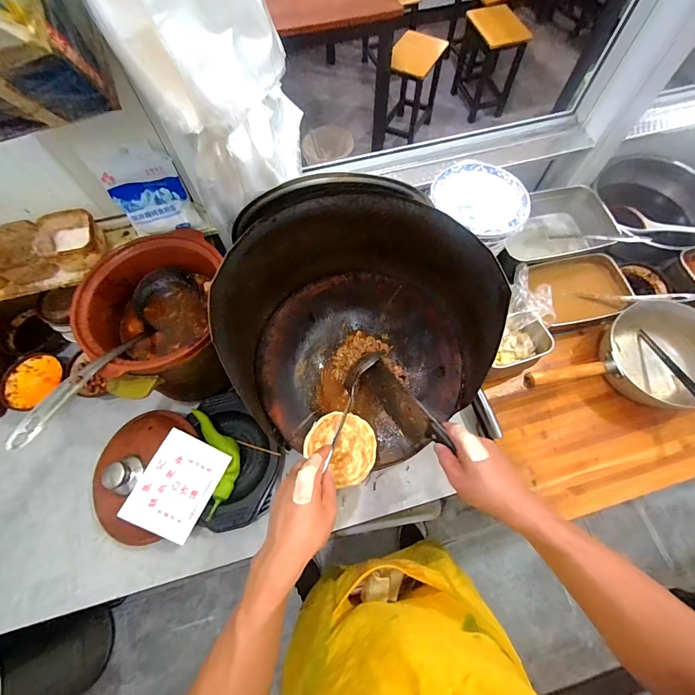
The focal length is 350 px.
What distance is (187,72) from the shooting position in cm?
33.9

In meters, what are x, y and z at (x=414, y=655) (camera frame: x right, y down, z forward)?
(0.067, 0.312, 0.355)

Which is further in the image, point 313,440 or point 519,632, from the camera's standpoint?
point 519,632

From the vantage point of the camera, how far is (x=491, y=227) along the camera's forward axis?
62.3 centimetres

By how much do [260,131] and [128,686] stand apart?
6.115 ft

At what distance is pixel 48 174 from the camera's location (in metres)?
0.53

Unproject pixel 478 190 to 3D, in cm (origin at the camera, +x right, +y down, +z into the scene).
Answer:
(24.8, -29.6, 66.2)

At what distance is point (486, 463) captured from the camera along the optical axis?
1.403ft

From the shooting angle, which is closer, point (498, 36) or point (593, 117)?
point (593, 117)

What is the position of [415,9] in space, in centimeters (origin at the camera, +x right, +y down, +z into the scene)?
(41.0, -204.9, 212.5)

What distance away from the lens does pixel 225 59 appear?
37.3cm

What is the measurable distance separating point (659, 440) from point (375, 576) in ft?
1.87

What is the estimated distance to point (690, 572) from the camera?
1.32m

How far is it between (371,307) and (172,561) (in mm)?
575

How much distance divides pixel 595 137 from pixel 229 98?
708 mm

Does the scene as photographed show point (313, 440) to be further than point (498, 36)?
No

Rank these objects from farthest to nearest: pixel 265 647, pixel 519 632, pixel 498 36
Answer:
1. pixel 498 36
2. pixel 519 632
3. pixel 265 647

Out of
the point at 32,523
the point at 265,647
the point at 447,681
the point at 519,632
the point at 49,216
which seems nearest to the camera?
the point at 447,681

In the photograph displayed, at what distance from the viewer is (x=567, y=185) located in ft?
2.58

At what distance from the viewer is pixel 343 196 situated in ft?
1.81

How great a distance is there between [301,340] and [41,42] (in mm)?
478

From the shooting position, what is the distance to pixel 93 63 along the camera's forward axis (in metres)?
0.35

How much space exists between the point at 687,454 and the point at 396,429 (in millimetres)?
538
